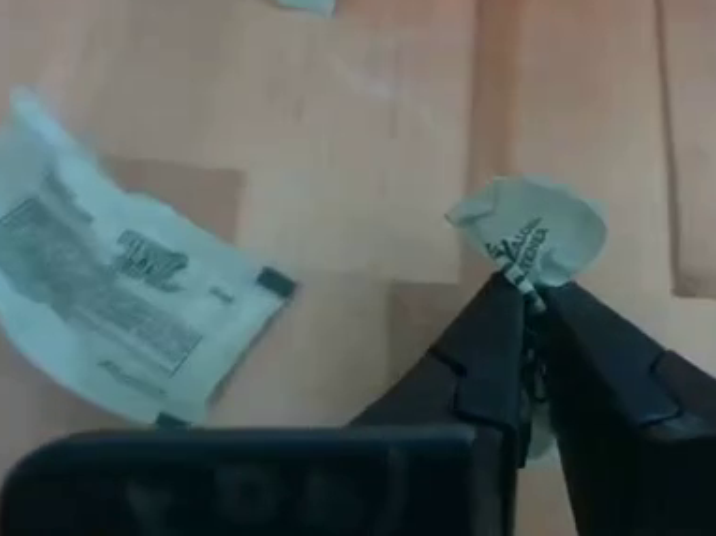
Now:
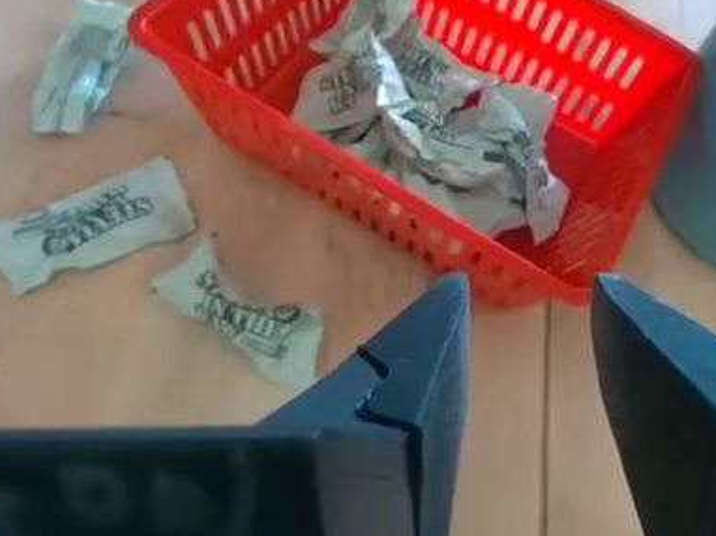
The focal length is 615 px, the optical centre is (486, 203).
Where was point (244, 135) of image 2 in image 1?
out of view
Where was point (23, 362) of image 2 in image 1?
out of view
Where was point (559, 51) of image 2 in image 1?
out of view
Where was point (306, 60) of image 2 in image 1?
out of view
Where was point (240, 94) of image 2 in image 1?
out of view
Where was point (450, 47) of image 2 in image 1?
out of view
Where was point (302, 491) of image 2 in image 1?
on the gripper
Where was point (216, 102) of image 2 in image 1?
out of view
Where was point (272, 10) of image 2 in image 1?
out of view
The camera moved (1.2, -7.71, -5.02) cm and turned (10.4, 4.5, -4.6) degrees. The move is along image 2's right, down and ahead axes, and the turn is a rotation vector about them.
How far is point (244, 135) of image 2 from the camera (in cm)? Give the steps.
Same point in image 1: out of view, so can't triangulate
Depth by eye ≈ 19.6 cm
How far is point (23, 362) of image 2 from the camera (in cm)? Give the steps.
Same point in image 1: out of view, so can't triangulate
Depth by eye ≈ 17.3 cm
